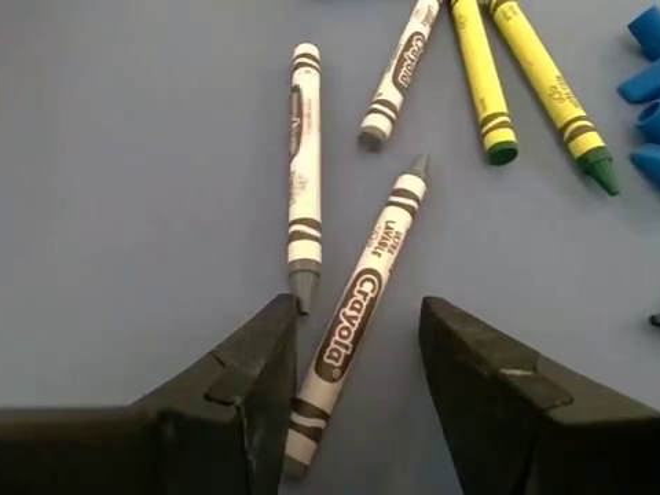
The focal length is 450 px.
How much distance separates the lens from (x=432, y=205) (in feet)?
0.39

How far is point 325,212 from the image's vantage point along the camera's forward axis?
0.378 feet

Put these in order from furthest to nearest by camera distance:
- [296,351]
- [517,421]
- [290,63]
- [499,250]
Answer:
[290,63] → [499,250] → [296,351] → [517,421]

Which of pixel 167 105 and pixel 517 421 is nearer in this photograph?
pixel 517 421

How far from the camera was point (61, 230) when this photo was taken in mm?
108

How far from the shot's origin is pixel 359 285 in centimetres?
10.3

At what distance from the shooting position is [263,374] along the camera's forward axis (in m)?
0.07

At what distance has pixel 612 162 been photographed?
5.06 inches

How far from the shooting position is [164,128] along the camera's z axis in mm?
123

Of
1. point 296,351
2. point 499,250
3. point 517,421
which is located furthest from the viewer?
point 499,250

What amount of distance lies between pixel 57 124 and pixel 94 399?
7.6 cm

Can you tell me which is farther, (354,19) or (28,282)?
(354,19)

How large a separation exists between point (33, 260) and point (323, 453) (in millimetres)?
80

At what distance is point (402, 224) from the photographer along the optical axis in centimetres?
10.9

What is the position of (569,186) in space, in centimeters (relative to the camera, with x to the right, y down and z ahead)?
(6.6, -1.7, 12.4)

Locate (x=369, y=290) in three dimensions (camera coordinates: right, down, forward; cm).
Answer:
(0.9, 1.0, 10.3)

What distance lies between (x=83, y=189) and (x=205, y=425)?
0.10 m

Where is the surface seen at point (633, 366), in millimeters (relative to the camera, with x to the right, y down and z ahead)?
(69, 27, 104)

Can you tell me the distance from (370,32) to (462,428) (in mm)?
120

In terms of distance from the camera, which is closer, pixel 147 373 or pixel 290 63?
pixel 147 373

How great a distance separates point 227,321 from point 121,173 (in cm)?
5.0

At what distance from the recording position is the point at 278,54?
137 mm

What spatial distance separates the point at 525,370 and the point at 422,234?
0.05 metres
